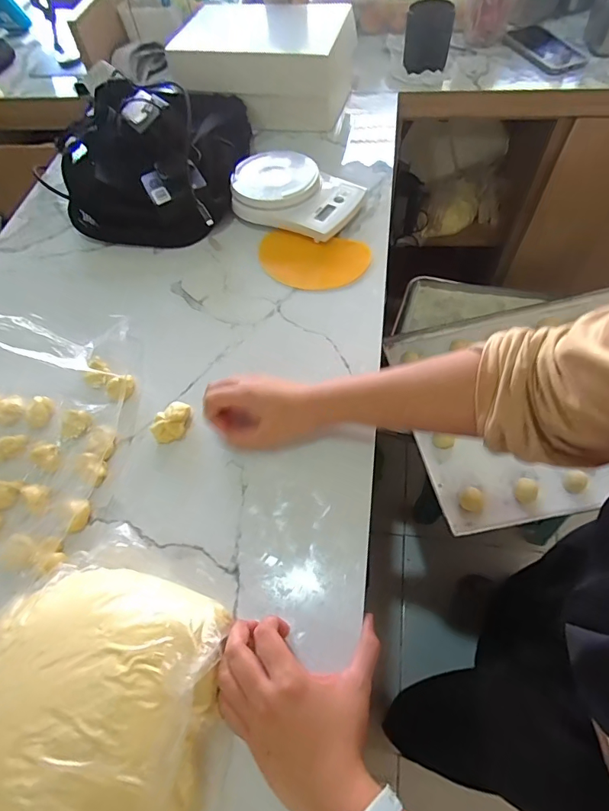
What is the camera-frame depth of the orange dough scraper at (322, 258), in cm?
57.4
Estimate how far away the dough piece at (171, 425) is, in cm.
46.0
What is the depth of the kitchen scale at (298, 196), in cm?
61.6
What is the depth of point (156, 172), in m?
0.604
